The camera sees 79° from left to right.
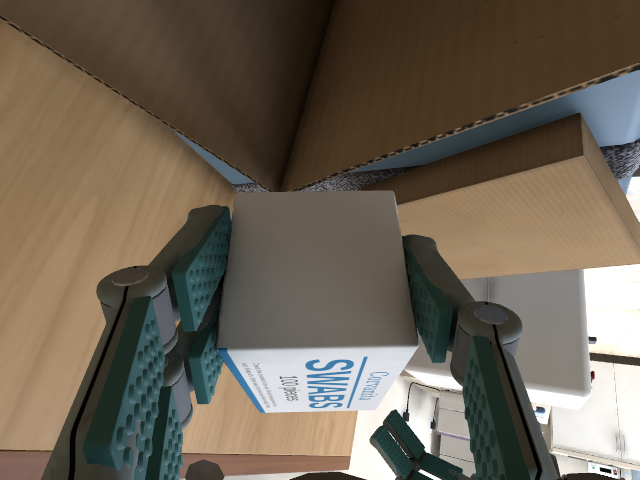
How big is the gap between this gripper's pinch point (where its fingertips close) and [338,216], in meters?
0.03

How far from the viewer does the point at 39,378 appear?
488 millimetres

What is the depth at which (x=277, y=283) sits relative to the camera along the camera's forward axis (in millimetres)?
124

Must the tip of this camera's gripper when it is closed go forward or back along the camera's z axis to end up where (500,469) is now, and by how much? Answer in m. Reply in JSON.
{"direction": "back", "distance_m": 0.068}

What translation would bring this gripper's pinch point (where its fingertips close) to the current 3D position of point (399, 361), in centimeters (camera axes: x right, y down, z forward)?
(2.7, 2.5, -0.8)

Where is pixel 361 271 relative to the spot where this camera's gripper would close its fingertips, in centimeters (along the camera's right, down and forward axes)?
(1.5, -0.4, -0.6)

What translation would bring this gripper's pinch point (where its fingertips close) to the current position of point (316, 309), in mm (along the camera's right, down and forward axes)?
(0, 7, -13)

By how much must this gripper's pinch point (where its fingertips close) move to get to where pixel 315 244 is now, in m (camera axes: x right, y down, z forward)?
(0.000, -0.013, 0.000)

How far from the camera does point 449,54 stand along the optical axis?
0.557 feet

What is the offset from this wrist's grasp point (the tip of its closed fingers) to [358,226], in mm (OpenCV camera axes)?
(15, -19, 4)

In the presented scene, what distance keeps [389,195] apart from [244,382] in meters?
0.09

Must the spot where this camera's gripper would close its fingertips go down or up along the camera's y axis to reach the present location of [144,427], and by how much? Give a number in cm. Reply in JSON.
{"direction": "down", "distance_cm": 1.8}

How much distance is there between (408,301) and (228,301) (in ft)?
0.18

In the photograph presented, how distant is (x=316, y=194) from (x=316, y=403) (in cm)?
9.8

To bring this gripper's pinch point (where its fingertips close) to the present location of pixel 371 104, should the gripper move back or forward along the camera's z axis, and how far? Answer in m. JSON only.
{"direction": "forward", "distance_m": 0.064}

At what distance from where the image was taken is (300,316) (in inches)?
4.64

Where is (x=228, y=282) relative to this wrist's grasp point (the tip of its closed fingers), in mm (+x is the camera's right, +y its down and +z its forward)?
(-28, -1, -8)

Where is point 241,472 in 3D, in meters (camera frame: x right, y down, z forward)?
(-0.164, 0.486, 0.817)

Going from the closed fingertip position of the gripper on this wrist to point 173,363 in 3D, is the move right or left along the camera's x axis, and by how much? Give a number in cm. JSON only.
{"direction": "left", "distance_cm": 3.7}

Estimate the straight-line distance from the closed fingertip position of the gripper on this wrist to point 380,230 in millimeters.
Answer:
28
